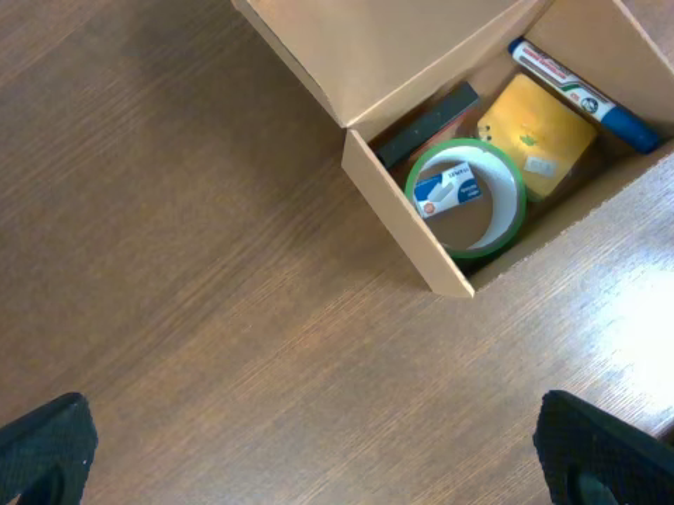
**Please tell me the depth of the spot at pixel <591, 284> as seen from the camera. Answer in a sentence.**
The picture puts the spot at pixel <591, 284> at a depth of 38.9 cm.

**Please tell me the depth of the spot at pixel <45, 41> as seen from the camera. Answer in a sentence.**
The picture puts the spot at pixel <45, 41> at a depth of 39.1 cm.

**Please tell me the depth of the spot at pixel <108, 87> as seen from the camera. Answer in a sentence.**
The picture puts the spot at pixel <108, 87> at a depth of 39.0 cm.

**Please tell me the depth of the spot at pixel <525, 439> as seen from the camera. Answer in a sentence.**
The picture puts the spot at pixel <525, 439> at a depth of 38.2 cm.

